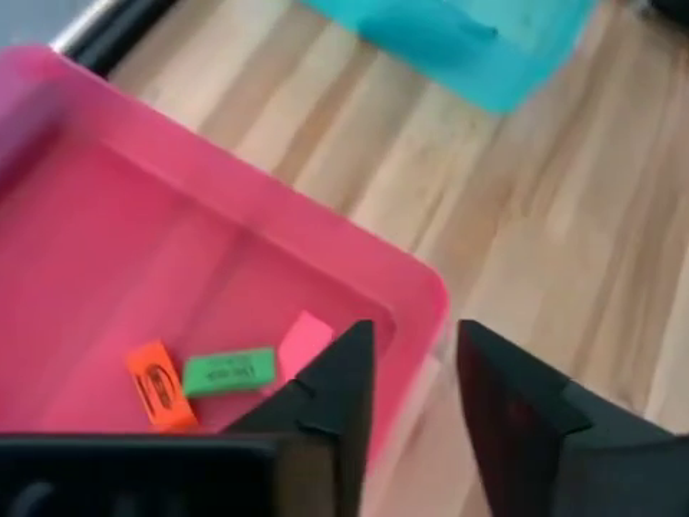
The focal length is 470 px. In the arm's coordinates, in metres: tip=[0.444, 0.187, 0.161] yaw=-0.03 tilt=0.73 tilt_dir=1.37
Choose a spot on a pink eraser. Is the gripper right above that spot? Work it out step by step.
Pink eraser: at (309, 336)
Where the gripper would land: (354, 402)
Error right in the picture ≈ -0.028 m
Error up in the picture ≈ 0.035 m
Picture right, in the arm's axes = (cos(yaw), sin(yaw)) = (cos(-0.03), sin(-0.03)) = (1.000, -0.030)
Picture up, in the arm's axes = (-sin(yaw), cos(yaw)) = (0.030, 1.000)
Move = error right * picture right + error up * picture up = -0.028 * (1.000, -0.030) + 0.035 * (0.030, 1.000) = (-0.027, 0.036) m
Goal = tip + move = (0.444, 0.187) + (-0.027, 0.036) = (0.417, 0.223) m
Length of the move = sqrt((-0.027)^2 + 0.036^2) = 0.045 m
Lined up (within 0.02 m)? 0.045 >= 0.02, so no
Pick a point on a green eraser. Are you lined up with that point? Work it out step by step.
Green eraser: at (241, 371)
Where the gripper would land: (354, 402)
Error right in the picture ≈ -0.062 m
Error up in the picture ≈ 0.014 m
Picture right, in the arm's axes = (cos(yaw), sin(yaw)) = (cos(-0.03), sin(-0.03)) = (1.000, -0.030)
Picture up, in the arm's axes = (-sin(yaw), cos(yaw)) = (0.030, 1.000)
Move = error right * picture right + error up * picture up = -0.062 * (1.000, -0.030) + 0.014 * (0.030, 1.000) = (-0.062, 0.016) m
Goal = tip + move = (0.444, 0.187) + (-0.062, 0.016) = (0.382, 0.203) m
Length of the move = sqrt((-0.062)^2 + 0.016^2) = 0.064 m
Lined up (within 0.02 m)? 0.064 >= 0.02, so no
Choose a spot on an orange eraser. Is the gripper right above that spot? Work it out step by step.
Orange eraser: at (152, 371)
Where the gripper would land: (354, 402)
Error right in the picture ≈ -0.109 m
Error up in the picture ≈ 0.014 m
Picture right, in the arm's axes = (cos(yaw), sin(yaw)) = (cos(-0.03), sin(-0.03)) = (1.000, -0.030)
Picture up, in the arm's axes = (-sin(yaw), cos(yaw)) = (0.030, 1.000)
Move = error right * picture right + error up * picture up = -0.109 * (1.000, -0.030) + 0.014 * (0.030, 1.000) = (-0.109, 0.017) m
Goal = tip + move = (0.444, 0.187) + (-0.109, 0.017) = (0.335, 0.204) m
Length of the move = sqrt((-0.109)^2 + 0.017^2) = 0.110 m
Lined up (within 0.02 m)? 0.110 >= 0.02, so no
